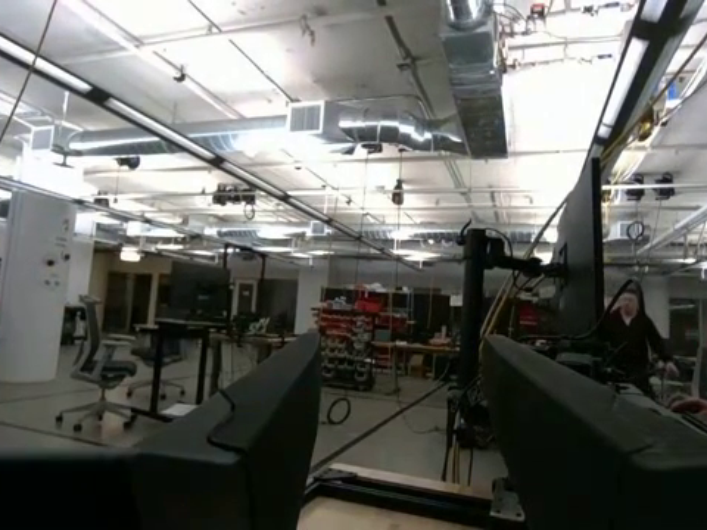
pixel (690, 133) depth	3.53m
estimated depth of pixel (470, 212)	5.04m
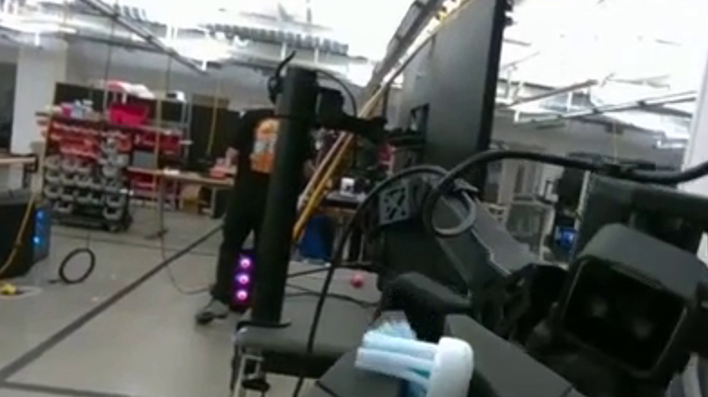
pixel (670, 221) depth	0.28m
estimated depth of pixel (161, 46)	5.37m
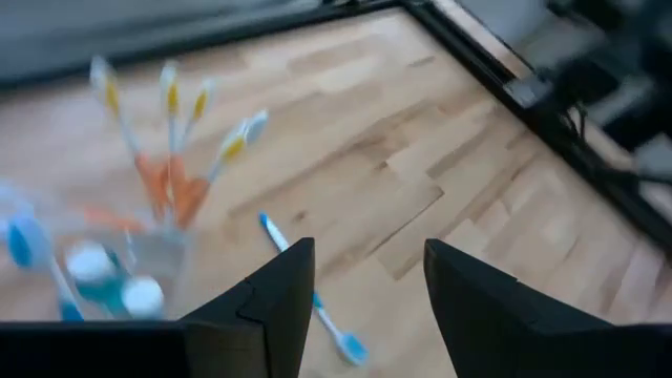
pixel (20, 137) depth	0.34m
estimated depth of pixel (81, 194)	0.33m
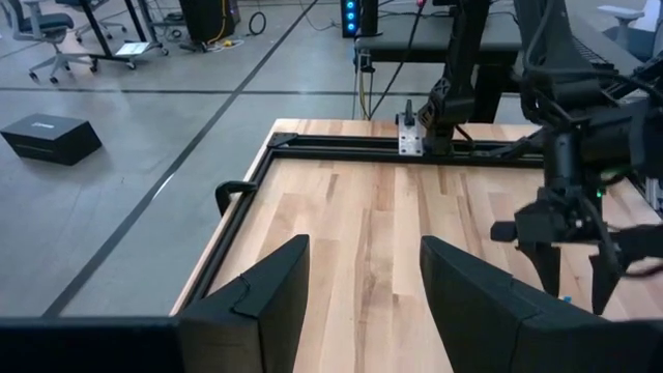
pixel (440, 165) depth	0.71m
estimated depth of pixel (542, 326)	0.05m
